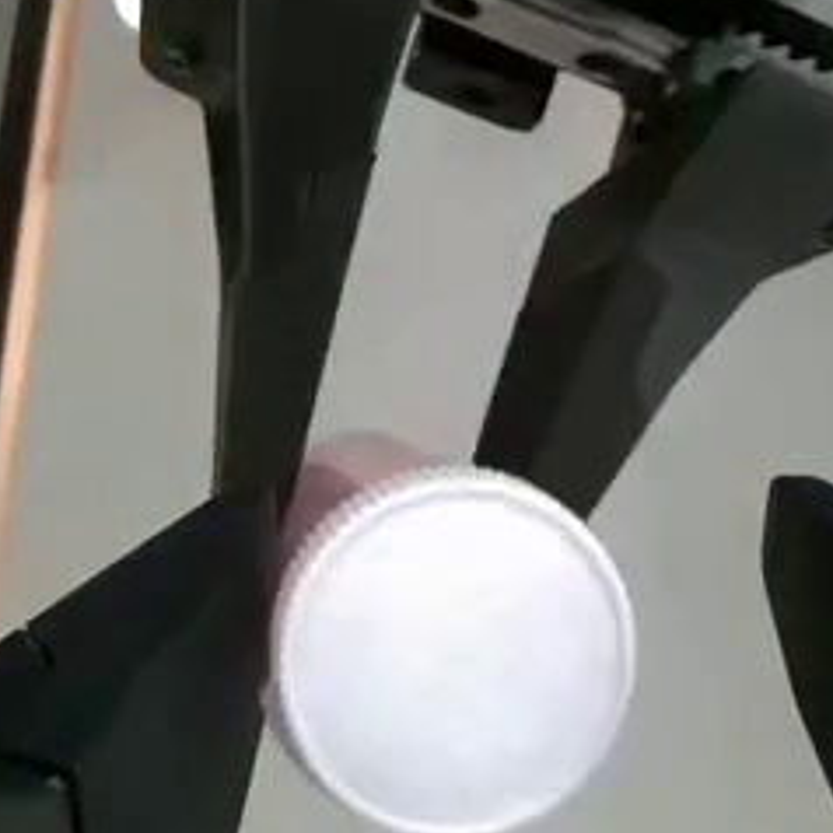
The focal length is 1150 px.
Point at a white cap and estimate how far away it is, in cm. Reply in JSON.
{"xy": [453, 687], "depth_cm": 8.3}
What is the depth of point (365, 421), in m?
0.48
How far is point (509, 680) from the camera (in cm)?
8.4
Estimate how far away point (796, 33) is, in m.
0.14
